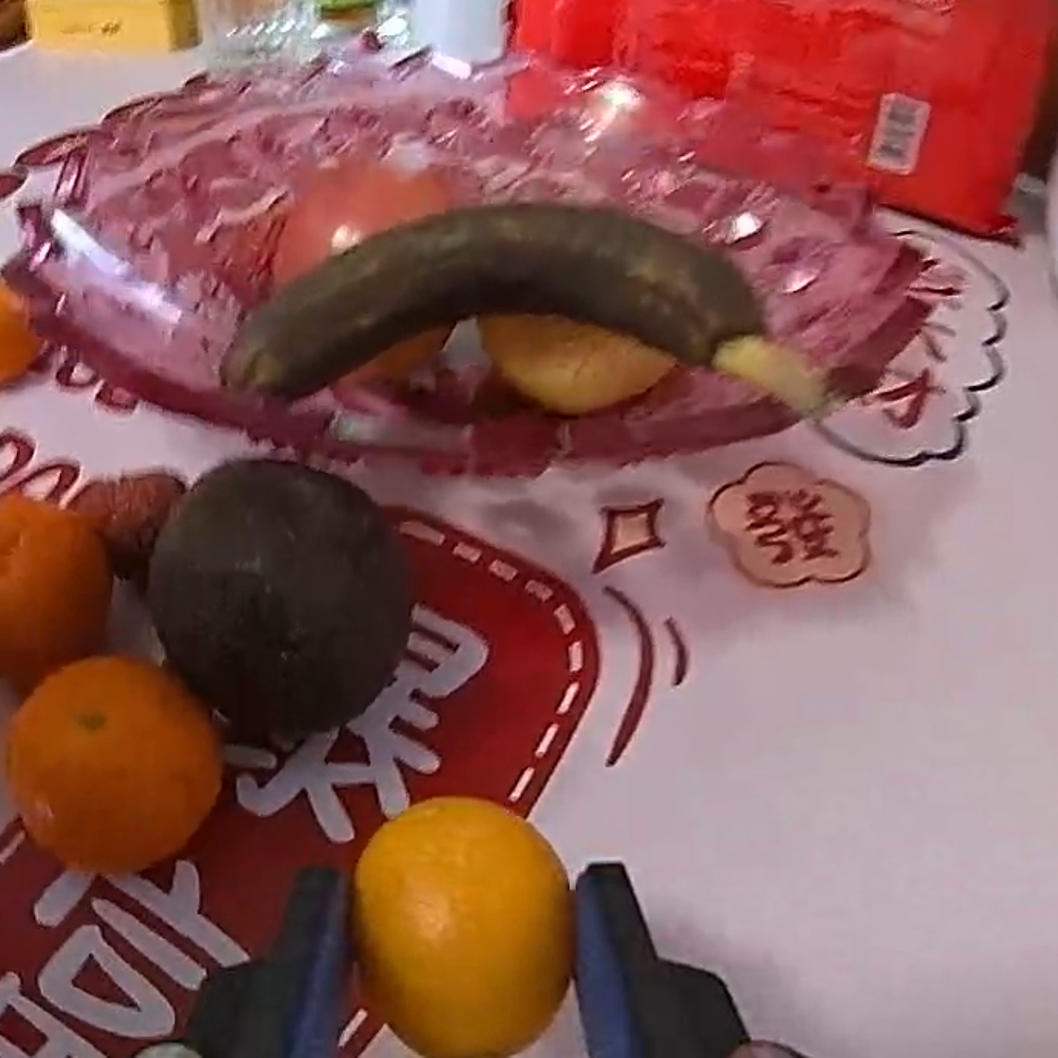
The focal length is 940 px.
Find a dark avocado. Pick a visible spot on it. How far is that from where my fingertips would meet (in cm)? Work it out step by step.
Where the fingertips would meet: pixel (467, 903), depth ≈ 12.9 cm
Dark avocado: pixel (282, 582), depth ≈ 18.0 cm
Ahead = object depth - fingertip depth = 18.0 - 12.9 = 5.1 cm
Right of the fingertips ≈ -3.6 cm
Down from the fingertips ≈ -4.9 cm
Distance = sqrt(ahead^2 + right^2 + down^2) = sqrt(5.1^2 + (-3.6)^2 + (-4.9)^2) = 7.9 cm
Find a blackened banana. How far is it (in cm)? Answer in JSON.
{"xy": [588, 265], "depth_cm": 21.1}
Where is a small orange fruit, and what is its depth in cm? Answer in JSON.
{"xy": [112, 755], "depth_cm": 17.1}
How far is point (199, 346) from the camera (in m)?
0.26
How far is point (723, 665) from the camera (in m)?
0.23
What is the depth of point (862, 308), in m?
0.24
